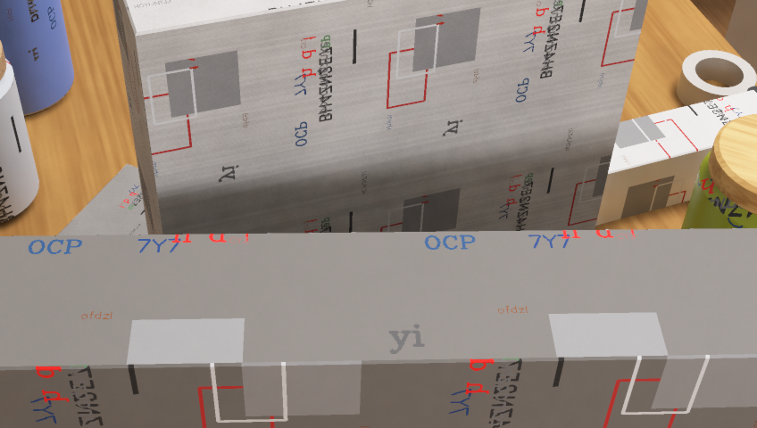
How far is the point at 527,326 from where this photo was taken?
0.369 m

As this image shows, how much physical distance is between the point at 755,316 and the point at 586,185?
0.139 m

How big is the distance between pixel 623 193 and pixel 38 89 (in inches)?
14.49

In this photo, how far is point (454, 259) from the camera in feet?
1.275

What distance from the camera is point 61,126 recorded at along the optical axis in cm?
74.6

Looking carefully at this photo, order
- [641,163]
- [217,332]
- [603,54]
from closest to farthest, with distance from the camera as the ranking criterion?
[217,332] < [603,54] < [641,163]

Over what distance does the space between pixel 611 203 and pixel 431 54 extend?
29.5 centimetres

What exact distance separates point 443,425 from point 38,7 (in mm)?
439

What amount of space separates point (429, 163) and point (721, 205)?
0.156 m

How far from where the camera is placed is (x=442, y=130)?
0.451 metres

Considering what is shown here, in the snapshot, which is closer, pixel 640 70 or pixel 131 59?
pixel 131 59

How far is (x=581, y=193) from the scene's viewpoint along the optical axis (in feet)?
1.658

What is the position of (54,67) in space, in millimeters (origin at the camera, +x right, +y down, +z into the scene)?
(-205, -93, 740)

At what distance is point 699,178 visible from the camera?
0.549 m

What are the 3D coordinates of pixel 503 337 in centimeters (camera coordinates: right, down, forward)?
(3.9, 3.9, 36.5)

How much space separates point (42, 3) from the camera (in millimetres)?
706

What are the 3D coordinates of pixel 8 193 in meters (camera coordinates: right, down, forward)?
(-0.211, -0.012, 0.666)

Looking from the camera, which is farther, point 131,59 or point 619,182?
point 619,182

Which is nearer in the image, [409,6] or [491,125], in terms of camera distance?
[409,6]

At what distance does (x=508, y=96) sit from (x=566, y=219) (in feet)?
0.285

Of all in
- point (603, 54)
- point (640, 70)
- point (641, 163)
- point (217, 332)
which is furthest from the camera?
point (640, 70)

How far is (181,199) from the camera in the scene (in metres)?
0.430

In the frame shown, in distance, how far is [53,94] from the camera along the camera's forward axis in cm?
74.9
